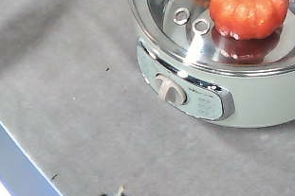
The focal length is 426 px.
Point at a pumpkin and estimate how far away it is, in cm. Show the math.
Position in the image: (249, 4)
Edge pixels: (208, 7), (288, 3)
Apparent span = sqrt((288 - 208)^2 + (7 - 3)^2) = 80 px
True span: about 8.1 cm
Depth = focal length * true span / apparent span = 426 * 8.1 / 80 = 43.1 cm
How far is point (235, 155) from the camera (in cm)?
48.3
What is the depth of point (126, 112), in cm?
53.7
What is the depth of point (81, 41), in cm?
59.7
